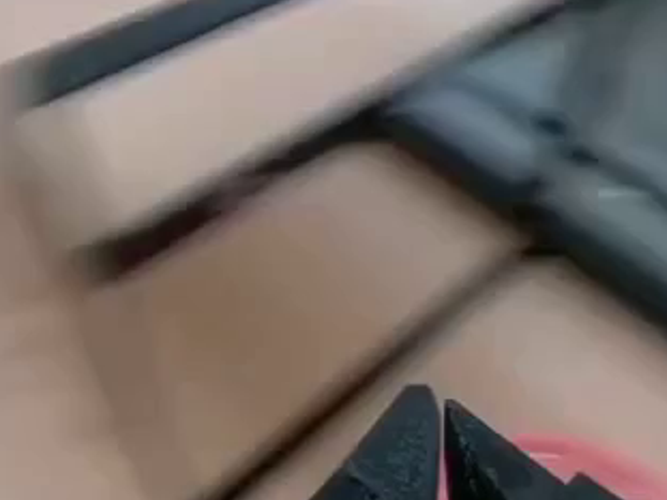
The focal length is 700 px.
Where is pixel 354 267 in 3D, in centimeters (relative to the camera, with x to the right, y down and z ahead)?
(1.0, 0.8, 31.0)

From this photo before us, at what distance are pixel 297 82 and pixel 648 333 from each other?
0.678 ft

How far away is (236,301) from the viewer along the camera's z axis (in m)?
0.29

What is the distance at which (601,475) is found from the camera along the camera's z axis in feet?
0.82

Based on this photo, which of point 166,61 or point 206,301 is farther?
point 206,301

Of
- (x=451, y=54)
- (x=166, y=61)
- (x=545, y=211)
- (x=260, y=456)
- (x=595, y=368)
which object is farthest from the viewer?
(x=545, y=211)

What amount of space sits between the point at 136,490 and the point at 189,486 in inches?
0.72

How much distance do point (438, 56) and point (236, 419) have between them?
0.15 m

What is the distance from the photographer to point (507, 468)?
0.07 meters

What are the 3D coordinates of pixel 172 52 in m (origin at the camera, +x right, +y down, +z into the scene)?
(-0.036, -0.044, 0.160)

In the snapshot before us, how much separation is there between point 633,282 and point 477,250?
0.238ft

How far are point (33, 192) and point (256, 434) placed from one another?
164 mm

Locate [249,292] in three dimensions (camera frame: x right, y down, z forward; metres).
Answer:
(-0.035, 0.019, 0.298)

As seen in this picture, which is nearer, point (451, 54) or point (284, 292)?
point (451, 54)

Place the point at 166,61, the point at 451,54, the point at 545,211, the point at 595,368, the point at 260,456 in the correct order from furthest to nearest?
the point at 545,211 > the point at 595,368 > the point at 260,456 > the point at 451,54 > the point at 166,61

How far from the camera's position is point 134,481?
0.24 meters

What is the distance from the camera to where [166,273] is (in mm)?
303

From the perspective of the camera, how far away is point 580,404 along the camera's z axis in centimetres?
26.9

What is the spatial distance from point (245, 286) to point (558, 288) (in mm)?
139

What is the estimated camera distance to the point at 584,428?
0.26m

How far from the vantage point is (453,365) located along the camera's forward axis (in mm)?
278

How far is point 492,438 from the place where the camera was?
81mm

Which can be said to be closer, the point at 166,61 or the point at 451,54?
the point at 166,61
